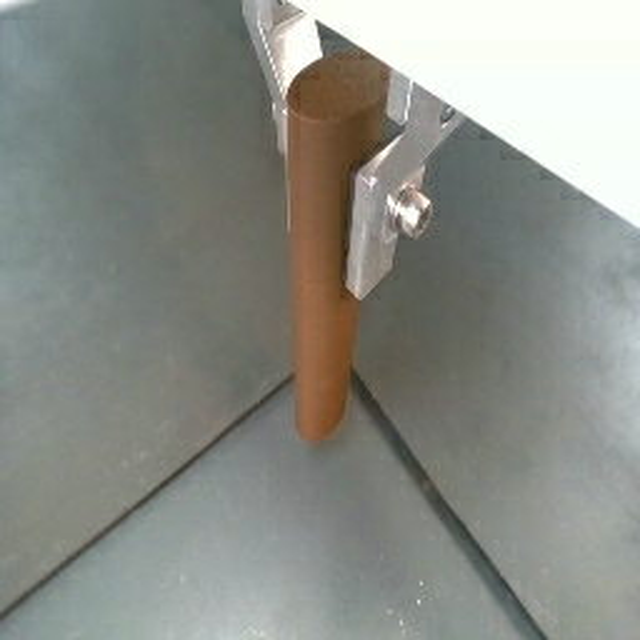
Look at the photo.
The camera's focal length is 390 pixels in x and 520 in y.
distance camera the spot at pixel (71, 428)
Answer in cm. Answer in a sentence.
Looking through the camera, the spot at pixel (71, 428) is about 22.0cm away.

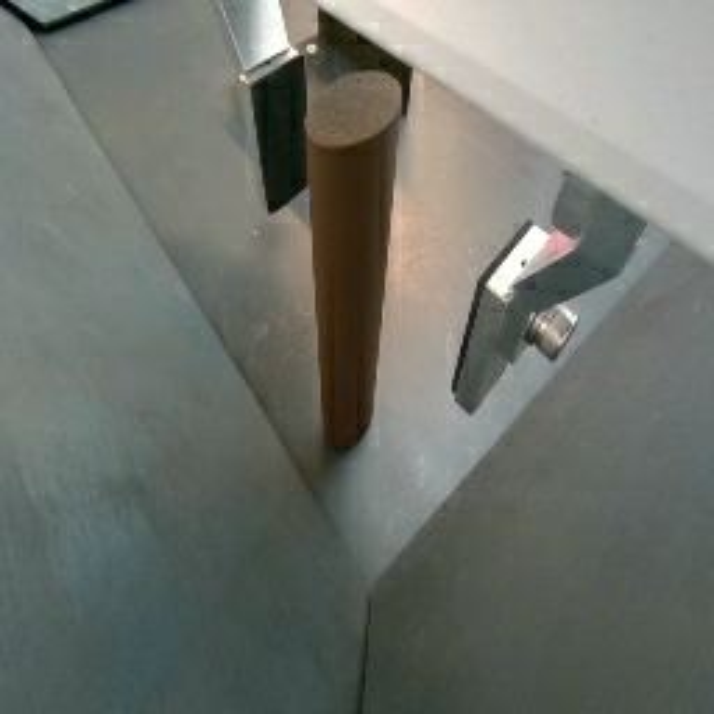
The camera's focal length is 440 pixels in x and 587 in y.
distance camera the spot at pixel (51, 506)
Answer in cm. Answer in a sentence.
Looking through the camera, the spot at pixel (51, 506) is about 13.8cm away.

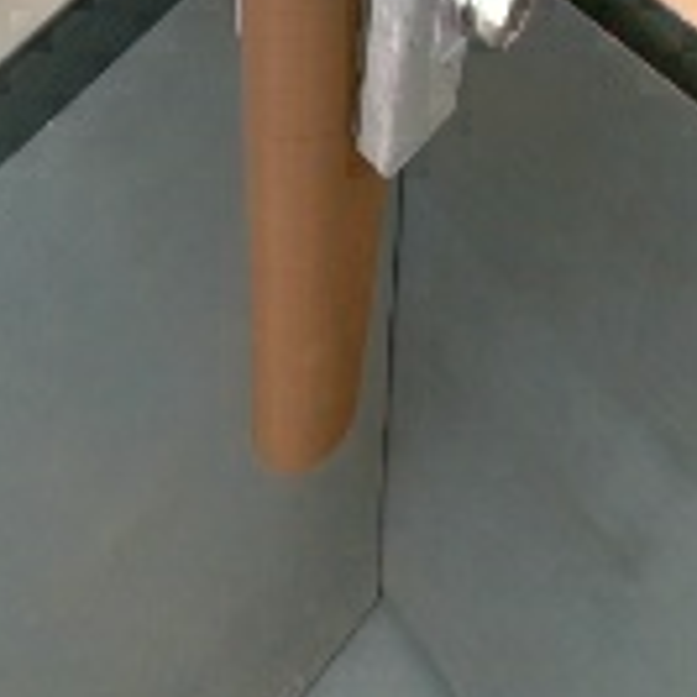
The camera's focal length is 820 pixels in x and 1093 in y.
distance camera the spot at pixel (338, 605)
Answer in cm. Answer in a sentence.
Looking through the camera, the spot at pixel (338, 605) is about 36.6cm away.

